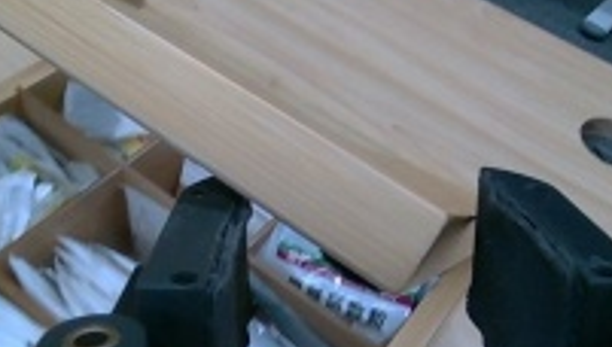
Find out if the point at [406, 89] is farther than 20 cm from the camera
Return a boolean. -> True
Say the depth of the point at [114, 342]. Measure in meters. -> ~0.068 m.
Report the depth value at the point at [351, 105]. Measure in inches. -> ~17.5 in.
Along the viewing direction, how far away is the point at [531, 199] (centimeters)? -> ~8.9 cm.
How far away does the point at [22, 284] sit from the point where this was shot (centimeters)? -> ~25.0 cm.
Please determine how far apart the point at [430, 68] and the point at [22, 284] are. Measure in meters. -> ~0.326 m.
